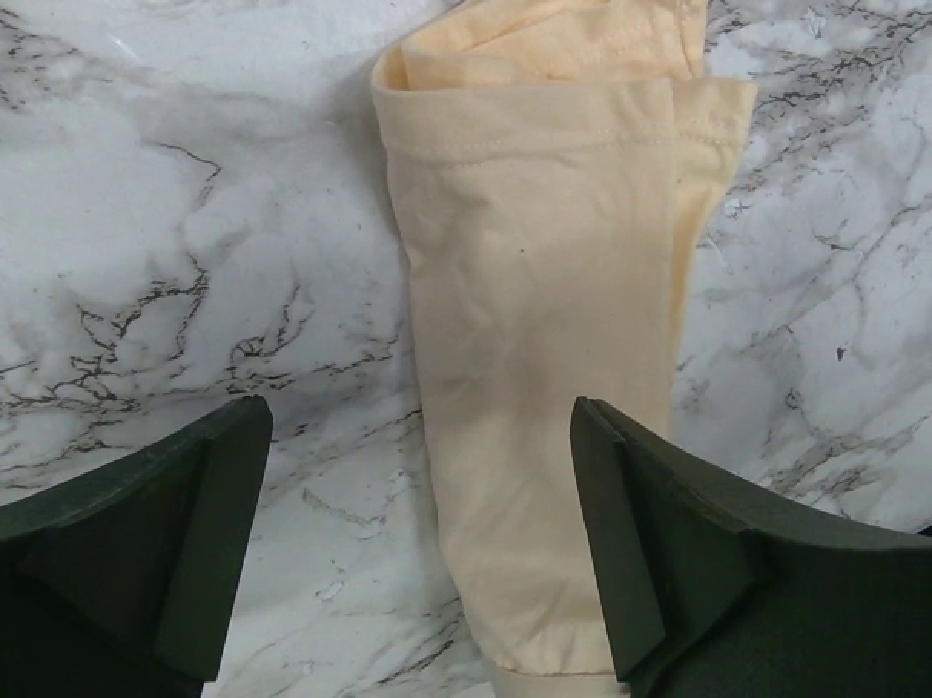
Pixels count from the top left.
Operator: Is the cloth at pixel (561,138) positioned less than 2 inches from the arm's fingertips? True or false?
Robot: false
